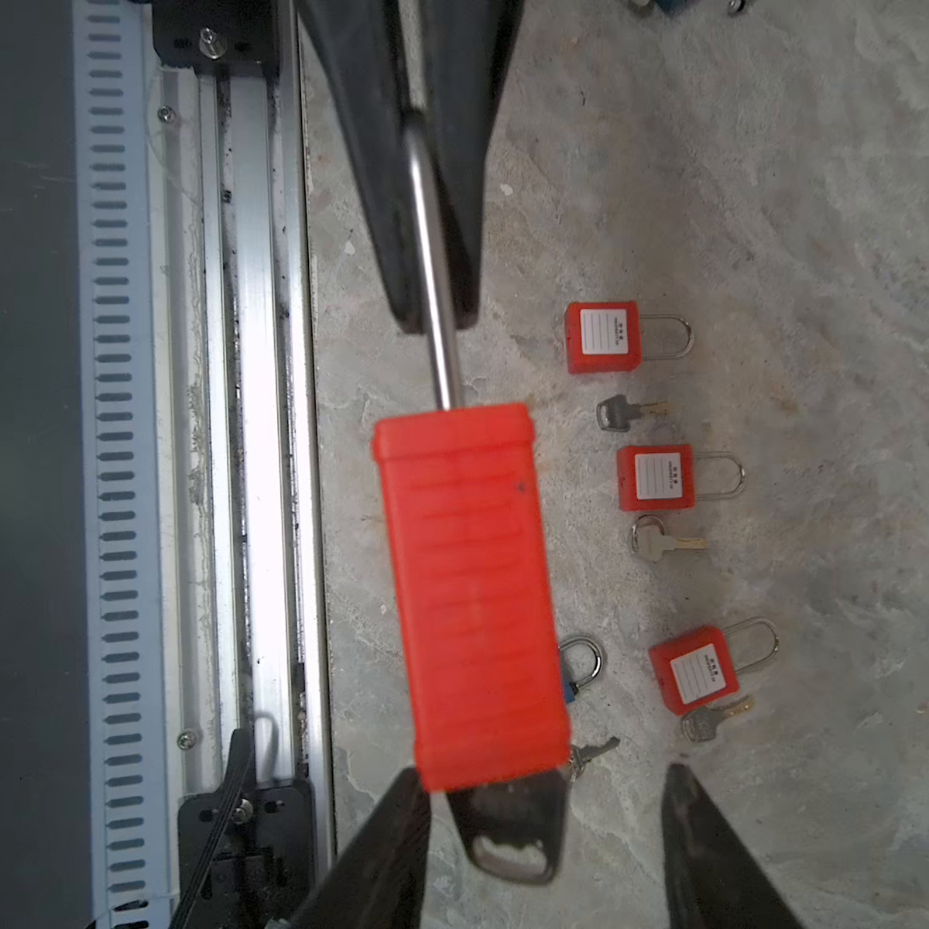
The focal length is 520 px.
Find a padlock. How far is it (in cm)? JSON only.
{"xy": [695, 669], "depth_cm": 33.2}
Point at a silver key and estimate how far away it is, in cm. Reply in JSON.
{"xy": [649, 539], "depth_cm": 35.2}
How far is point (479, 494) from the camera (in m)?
0.065
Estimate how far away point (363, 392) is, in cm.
33.6
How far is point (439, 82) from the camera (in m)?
0.068
